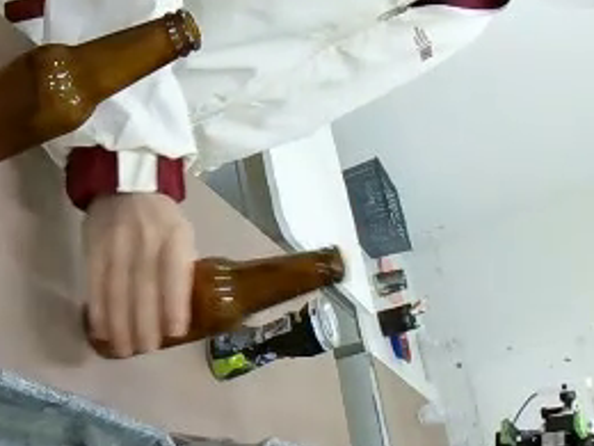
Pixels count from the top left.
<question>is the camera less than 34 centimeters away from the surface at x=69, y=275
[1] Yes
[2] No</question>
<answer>2</answer>
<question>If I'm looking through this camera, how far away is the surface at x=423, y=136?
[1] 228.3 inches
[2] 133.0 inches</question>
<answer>2</answer>
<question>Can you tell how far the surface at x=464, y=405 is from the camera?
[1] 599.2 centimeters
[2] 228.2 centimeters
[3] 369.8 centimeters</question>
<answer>3</answer>
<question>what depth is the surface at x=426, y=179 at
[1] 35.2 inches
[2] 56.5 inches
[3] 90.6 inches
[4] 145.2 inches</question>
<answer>4</answer>
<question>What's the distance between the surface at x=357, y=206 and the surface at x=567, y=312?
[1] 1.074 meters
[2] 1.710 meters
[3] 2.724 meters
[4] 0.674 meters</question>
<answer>2</answer>
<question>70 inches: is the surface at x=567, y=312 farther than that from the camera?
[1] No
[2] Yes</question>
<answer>2</answer>
